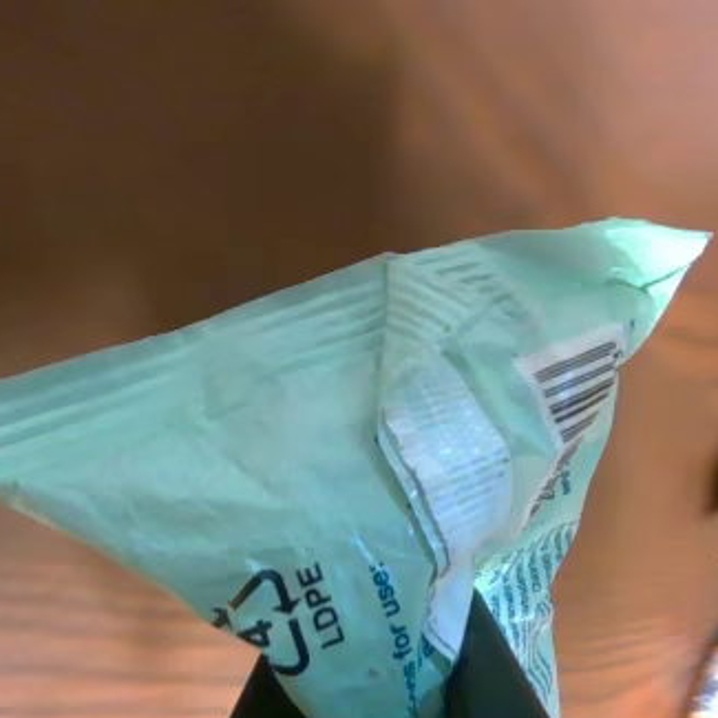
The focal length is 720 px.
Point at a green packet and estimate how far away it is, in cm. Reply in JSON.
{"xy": [321, 453], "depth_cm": 7.1}
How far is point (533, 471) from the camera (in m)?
0.082
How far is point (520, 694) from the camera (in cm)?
6.1
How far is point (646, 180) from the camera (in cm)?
28.2
